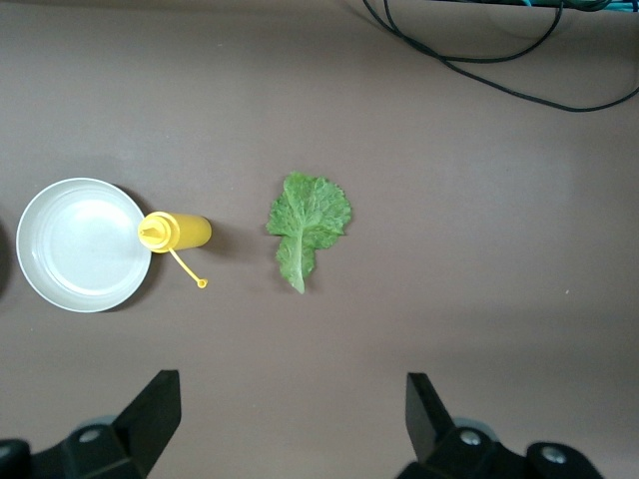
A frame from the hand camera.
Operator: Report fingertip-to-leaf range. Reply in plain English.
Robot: I'd put it at 16.4in.
